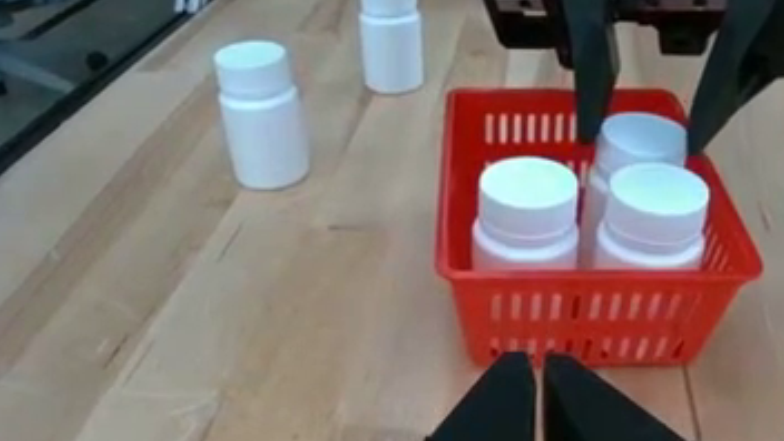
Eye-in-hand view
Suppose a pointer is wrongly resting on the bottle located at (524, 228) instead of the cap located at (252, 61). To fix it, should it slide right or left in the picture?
left
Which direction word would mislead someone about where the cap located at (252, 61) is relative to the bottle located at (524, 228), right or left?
right
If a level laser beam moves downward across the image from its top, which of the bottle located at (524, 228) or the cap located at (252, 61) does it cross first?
the cap
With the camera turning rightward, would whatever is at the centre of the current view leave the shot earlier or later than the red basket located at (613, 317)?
earlier
